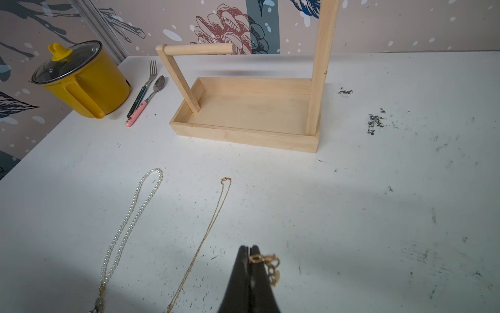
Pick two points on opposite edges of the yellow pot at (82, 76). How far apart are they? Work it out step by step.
Real size ≈ 15.7 cm
Opposite edges: (66, 104), (103, 49)
Size in pixels = √((103 − 66)² + (104 − 49)²) = 66 px
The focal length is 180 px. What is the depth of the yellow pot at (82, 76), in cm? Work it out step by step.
Depth = focal length × real size ÷ size in pixels = 180 × 15.7 ÷ 66 = 42.8 cm
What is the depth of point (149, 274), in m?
0.262
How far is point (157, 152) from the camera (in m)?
0.389
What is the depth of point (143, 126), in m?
0.445
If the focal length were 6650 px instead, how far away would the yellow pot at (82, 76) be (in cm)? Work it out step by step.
Depth = focal length × real size ÷ size in pixels = 6650 × 15.7 ÷ 66 = 1581.9 cm
